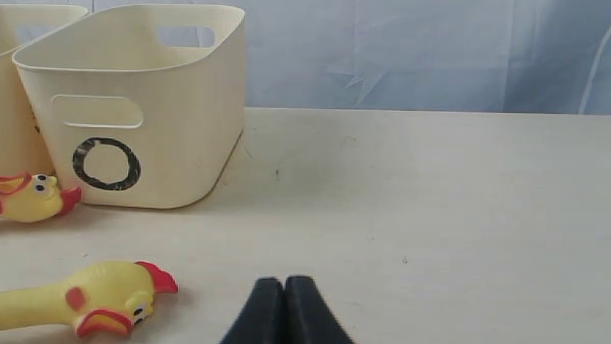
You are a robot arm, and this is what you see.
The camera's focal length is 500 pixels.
The separation between the fingertips and the rubber chicken at (26, 197) measures 15.7 in.
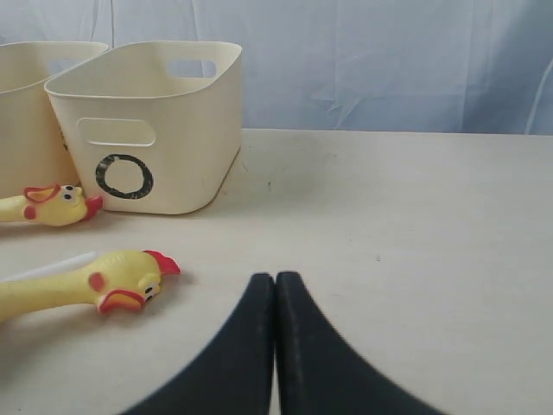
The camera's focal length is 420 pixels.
The separation between the fingertips and the rubber chicken at (56, 205) measures 15.7 in.
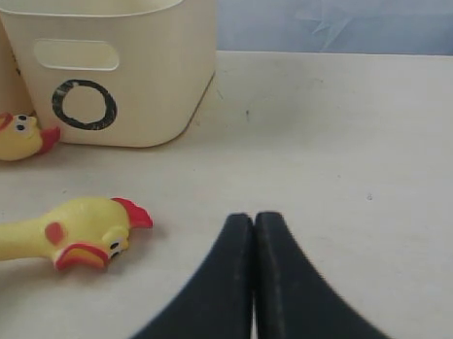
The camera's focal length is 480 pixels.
The separation between the fingertips and the rubber chicken at (6, 137) measures 15.7 in.
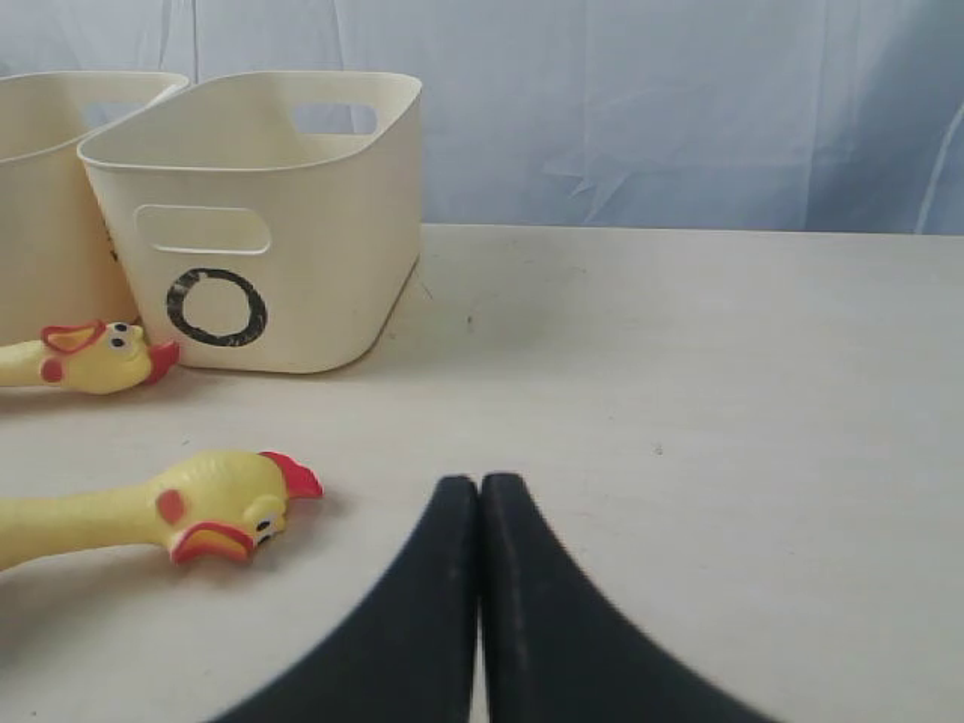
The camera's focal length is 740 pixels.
The separation between the fingertips and the rubber chicken at (98, 357) measures 15.7 in.
